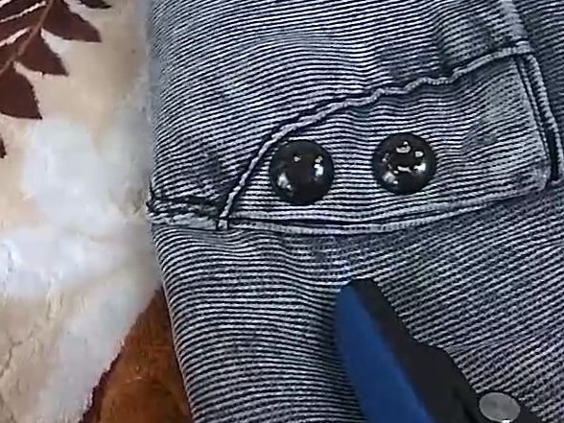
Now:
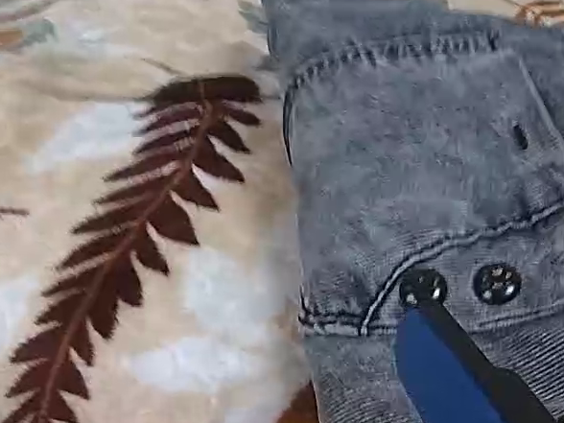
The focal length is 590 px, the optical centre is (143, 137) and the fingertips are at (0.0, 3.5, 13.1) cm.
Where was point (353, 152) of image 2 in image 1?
out of view
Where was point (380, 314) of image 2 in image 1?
[243, 202]
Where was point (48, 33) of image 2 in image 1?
out of view
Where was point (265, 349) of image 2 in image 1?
[117, 236]
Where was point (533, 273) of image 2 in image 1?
[454, 152]
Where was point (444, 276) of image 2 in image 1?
[331, 152]
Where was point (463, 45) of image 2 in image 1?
out of view
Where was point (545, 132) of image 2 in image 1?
out of view
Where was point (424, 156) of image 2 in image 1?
out of view
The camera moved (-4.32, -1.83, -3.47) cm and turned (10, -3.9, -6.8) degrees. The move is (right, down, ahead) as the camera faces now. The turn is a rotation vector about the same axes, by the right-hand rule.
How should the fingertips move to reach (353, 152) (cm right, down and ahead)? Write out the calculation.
Same point in image 1: out of view, so can't triangulate
Depth by eye ≈ 19.5 cm
Right of the camera ≈ 7.3 cm
Down from the camera ≈ 0.5 cm
Offset = (right, down, depth) − fingertips = (7.3, 0.5, 19.5) − (0.0, 3.5, 13.1) = (7.3, -3.0, 6.4) cm
Between the fingers? no
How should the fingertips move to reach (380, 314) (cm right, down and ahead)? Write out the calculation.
Same point in image 1: (243, 202)
Lens distortion: too large to triangulate
Depth by eye ≈ 16.2 cm
Right of the camera ≈ 7.1 cm
Down from the camera ≈ 5.3 cm
Offset = (right, down, depth) − fingertips = (7.1, 5.3, 16.2) − (0.0, 3.5, 13.1) = (7.1, 1.8, 3.1) cm
Between the fingers? no
